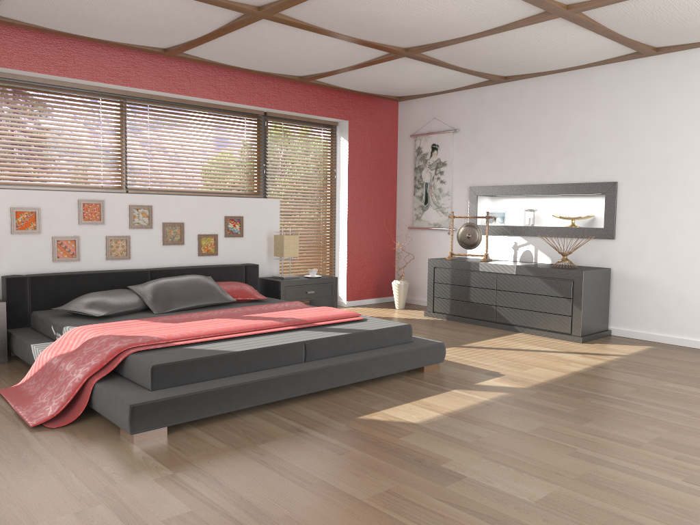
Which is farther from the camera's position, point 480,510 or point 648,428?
point 648,428

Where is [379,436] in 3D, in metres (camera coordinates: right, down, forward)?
(0.14, 0.82, 2.86)

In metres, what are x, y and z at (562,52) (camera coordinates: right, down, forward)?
(1.66, -1.64, 4.74)

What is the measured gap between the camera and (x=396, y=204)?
7.38m

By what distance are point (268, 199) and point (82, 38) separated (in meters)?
2.16

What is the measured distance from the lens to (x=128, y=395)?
283 centimetres

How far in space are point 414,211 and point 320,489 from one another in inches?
202

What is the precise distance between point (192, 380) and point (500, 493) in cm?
158

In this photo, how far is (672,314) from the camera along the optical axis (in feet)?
16.6

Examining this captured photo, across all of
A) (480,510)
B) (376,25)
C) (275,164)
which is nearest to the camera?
(480,510)

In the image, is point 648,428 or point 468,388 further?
point 468,388

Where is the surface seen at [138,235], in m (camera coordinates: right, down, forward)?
(-1.80, -0.23, 5.16)

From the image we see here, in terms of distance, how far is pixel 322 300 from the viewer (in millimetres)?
6220

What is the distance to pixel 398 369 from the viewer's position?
3.84 meters

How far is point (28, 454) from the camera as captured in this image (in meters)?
2.59

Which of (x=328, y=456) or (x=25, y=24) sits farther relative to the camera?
(x=25, y=24)

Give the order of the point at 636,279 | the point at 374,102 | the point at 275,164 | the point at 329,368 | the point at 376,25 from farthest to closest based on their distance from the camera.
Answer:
the point at 374,102 → the point at 275,164 → the point at 636,279 → the point at 376,25 → the point at 329,368

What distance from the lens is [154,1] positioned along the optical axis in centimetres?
376

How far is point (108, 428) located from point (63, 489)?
2.18ft

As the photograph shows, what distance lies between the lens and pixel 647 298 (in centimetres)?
522

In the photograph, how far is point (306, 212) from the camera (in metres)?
6.78

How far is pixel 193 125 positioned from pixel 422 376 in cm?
339

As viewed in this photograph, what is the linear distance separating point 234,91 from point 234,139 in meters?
0.48
